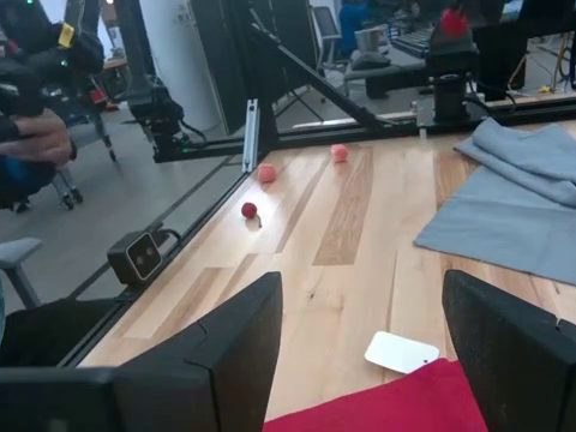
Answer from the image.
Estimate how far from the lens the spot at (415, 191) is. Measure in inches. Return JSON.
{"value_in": 20.4}
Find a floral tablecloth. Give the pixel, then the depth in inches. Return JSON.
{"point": null, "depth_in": null}
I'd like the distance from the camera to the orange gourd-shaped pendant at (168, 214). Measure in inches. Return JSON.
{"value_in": null}
